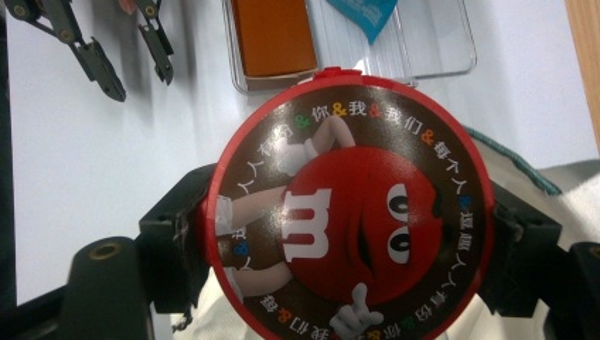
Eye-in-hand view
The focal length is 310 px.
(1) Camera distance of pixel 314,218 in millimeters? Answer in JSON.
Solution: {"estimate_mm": 74}
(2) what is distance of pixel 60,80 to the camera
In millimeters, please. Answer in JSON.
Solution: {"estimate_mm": 234}
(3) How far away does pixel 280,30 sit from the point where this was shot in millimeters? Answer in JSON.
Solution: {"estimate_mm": 198}
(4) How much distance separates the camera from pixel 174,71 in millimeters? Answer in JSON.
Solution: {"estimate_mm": 248}
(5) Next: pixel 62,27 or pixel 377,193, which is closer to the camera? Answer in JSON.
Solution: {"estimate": "pixel 377,193"}
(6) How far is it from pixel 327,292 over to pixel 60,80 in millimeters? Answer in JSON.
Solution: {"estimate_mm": 267}
